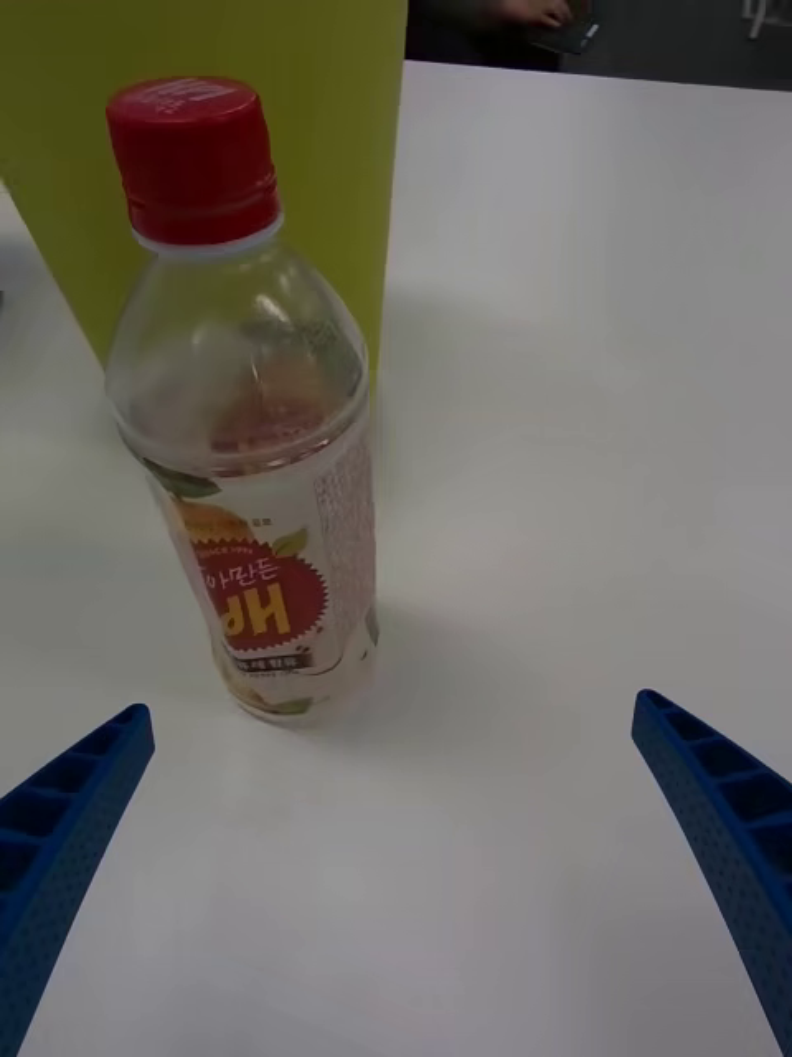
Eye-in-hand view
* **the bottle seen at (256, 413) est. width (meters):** 0.06
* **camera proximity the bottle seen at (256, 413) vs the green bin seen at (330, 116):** bottle
